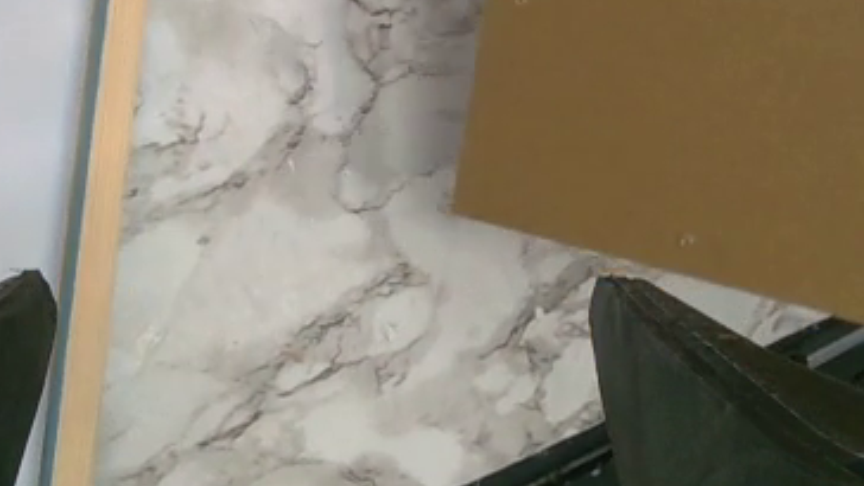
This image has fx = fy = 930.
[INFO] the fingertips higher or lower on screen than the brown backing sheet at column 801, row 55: lower
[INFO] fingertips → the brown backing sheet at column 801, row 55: 8.8 inches
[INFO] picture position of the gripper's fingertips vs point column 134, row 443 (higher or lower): higher
